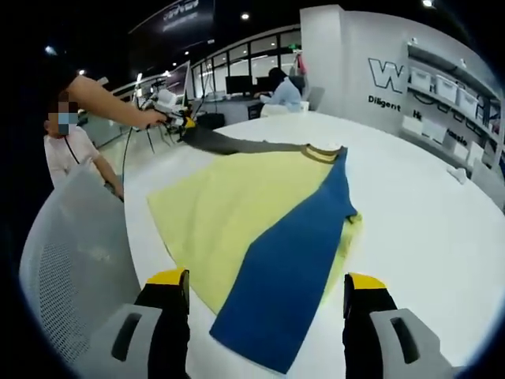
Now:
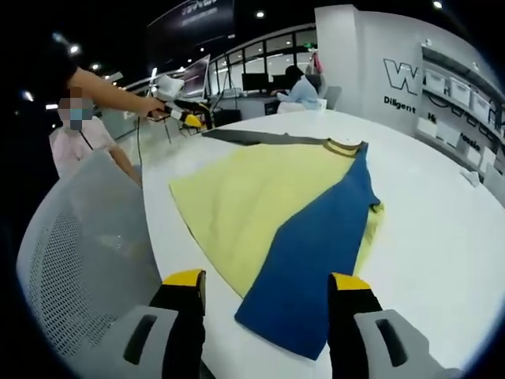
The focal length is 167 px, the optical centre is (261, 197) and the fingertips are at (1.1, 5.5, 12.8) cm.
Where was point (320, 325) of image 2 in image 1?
[293, 338]
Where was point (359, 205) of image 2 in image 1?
[335, 217]
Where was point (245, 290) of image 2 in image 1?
[219, 306]
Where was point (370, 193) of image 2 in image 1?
[347, 202]
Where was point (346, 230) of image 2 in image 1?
[319, 244]
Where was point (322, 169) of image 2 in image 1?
[299, 177]
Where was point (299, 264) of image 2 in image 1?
[271, 280]
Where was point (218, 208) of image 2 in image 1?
[194, 221]
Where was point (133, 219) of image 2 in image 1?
[115, 233]
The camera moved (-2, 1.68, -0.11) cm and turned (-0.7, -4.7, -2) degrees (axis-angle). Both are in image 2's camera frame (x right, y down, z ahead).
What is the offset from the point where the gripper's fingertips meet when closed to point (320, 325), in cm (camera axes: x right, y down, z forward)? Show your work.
In image 1: (293, 338)
Lens distortion: too large to triangulate
Depth ≈ 11.2 cm
Right of the camera ≈ 5.3 cm
Down from the camera ≈ 11.5 cm
From the fingertips = (right, down, depth) − fingertips = (5.3, 11.5, 11.2) − (1.1, 5.5, 12.8) = (4.2, 6.0, -1.6) cm
If I closed now, would that point be between the fingertips? no
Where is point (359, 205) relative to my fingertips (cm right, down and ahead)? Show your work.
In image 1: (335, 217)
Lens distortion: significant, but it mostly cancels in the depth
Without the rotation = (335, 217) rotated by (0.7, 4.7, 2) degrees = (351, 219)
Shift in y = 219 − 205 = 14 px
Pixels from centre = 219 − 197 = 22 px
Depth = (focal length × move down − pixels from centre × move ahead) ÷ shift = (167 × 1.68 − 22 × (-0.11)) ÷ 14 = (280.56 − (-2.42)) ÷ 14 = 282.98 ÷ 14 = 20.2 cm
Right of the camera ≈ 13.4 cm
Down from the camera ≈ 1.1 cm
From the fingertips = (right, down, depth) − fingertips = (13.4, 1.1, 20.2) − (1.1, 5.5, 12.8) = (12.3, -4.4, 7.4) cm
If I closed now, would that point be between the fingertips? no
